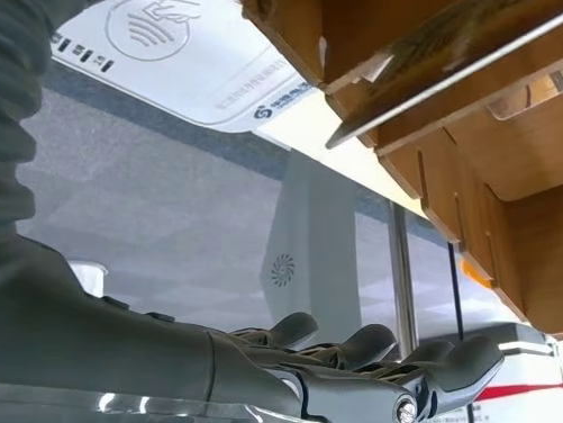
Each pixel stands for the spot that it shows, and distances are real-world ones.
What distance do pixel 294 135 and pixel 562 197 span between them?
167 millimetres

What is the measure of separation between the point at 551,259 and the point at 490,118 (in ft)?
0.215

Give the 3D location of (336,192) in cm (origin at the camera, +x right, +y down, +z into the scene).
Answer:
(16.5, -5.4, 142.0)

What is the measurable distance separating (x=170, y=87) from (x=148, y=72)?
0.43 inches

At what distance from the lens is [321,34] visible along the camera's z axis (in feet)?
0.488

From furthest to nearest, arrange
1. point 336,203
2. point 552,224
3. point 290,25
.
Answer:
point 336,203, point 552,224, point 290,25

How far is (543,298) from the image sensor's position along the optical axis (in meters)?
0.189

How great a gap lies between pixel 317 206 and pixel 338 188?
11.5cm

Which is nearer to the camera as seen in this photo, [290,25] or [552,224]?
[290,25]

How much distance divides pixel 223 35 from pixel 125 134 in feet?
5.211

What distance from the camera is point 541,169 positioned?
19.3 cm

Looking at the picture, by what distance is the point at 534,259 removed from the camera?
196 mm

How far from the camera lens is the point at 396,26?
0.413 feet

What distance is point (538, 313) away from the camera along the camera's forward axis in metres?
0.188

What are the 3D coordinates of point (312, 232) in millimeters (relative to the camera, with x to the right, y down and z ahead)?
(88, 57, 1311)

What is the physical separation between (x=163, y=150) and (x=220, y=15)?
1648 millimetres

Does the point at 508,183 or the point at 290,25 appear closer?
the point at 290,25

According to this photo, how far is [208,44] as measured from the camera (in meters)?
0.201

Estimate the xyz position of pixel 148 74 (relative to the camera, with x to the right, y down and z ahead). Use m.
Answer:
(-0.055, -0.057, 0.217)

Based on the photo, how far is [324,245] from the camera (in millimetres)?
1319

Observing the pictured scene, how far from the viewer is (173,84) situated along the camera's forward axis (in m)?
0.223

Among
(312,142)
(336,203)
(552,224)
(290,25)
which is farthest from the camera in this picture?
(336,203)

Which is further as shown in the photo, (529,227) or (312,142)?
(312,142)
